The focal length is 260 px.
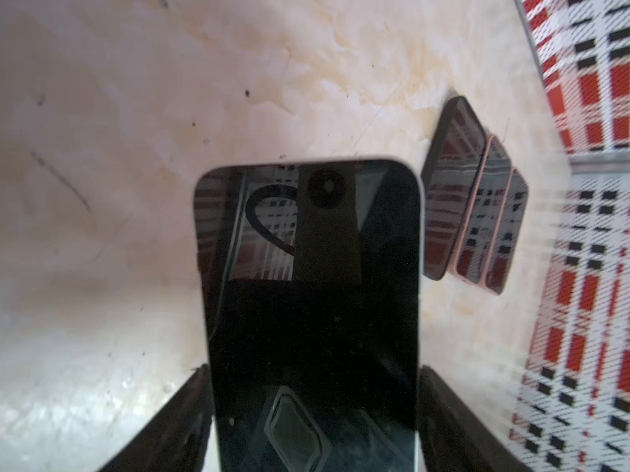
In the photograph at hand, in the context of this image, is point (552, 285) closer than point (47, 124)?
No

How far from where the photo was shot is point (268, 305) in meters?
0.088

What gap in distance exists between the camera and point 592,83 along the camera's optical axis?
1.399 ft

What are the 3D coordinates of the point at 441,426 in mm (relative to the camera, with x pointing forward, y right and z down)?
(77, 36, 51)

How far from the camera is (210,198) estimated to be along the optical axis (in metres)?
0.086

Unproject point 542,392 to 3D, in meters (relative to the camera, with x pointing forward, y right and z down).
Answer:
(0.539, 0.459, 0.295)

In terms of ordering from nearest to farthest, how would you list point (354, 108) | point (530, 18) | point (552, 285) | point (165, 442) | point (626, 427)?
point (165, 442) → point (354, 108) → point (530, 18) → point (626, 427) → point (552, 285)

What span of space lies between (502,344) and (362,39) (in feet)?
1.516

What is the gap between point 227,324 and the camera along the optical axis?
0.292 feet

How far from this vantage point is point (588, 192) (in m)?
0.572

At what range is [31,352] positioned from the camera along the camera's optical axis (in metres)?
0.099

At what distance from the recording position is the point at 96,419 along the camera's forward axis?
113 millimetres

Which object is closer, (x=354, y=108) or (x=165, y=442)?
(x=165, y=442)

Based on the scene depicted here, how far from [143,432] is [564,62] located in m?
0.629

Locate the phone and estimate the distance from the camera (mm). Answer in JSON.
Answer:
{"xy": [312, 286], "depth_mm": 87}

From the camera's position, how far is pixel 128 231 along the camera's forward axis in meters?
0.111

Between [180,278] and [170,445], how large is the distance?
0.232 feet

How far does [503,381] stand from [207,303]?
0.551m
